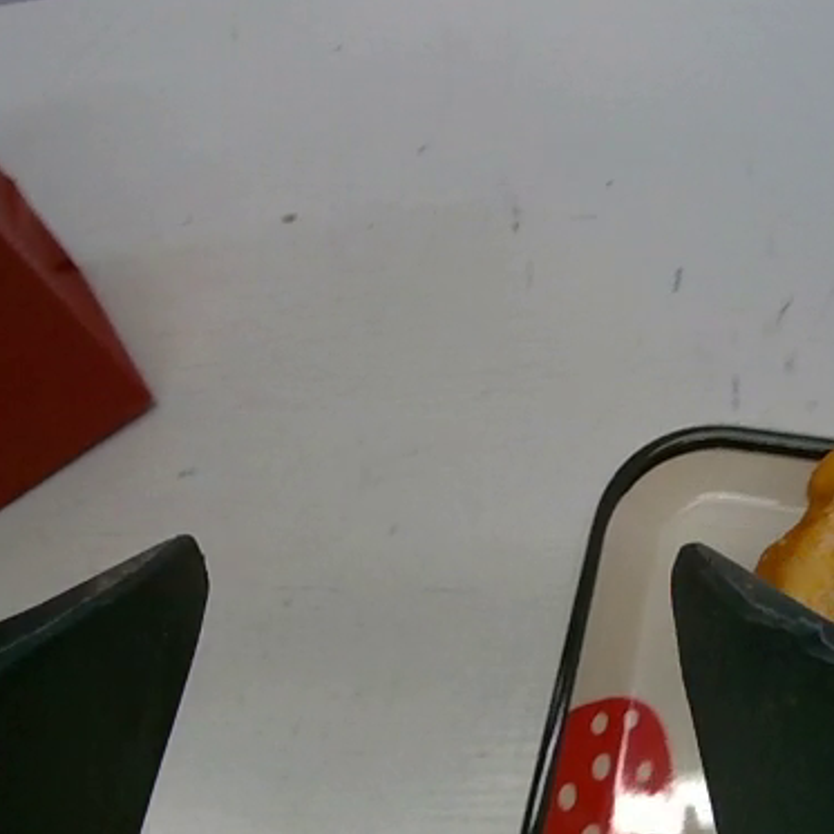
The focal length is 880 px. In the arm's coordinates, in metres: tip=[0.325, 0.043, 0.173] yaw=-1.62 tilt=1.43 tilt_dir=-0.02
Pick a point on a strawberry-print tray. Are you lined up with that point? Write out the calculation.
Strawberry-print tray: pixel (618, 783)
Going straight down, the gripper lands at: (543, 760)
Gap right in the image ~ 0.022 m
Gap up in the image ~ -0.006 m
Image right, in the arm's axes = (cos(yaw), sin(yaw)) = (cos(-1.62), sin(-1.62)) = (-0.049, -0.999)
Image up, in the arm's axes = (-sin(yaw), cos(yaw)) = (0.999, -0.049)
Move = gap right * image right + gap up * image up = 0.022 * (-0.049, -0.999) + (-0.006) * (0.999, -0.049) = (-0.007, -0.022) m
Goal = tip + move = (0.325, 0.043) + (-0.007, -0.022) = (0.318, 0.021) m
Distance to move = sqrt((-0.007)**2 + (-0.022)**2) = 0.023 m
Lined up (within 0.02 m)? 0.023 >= 0.02, so no
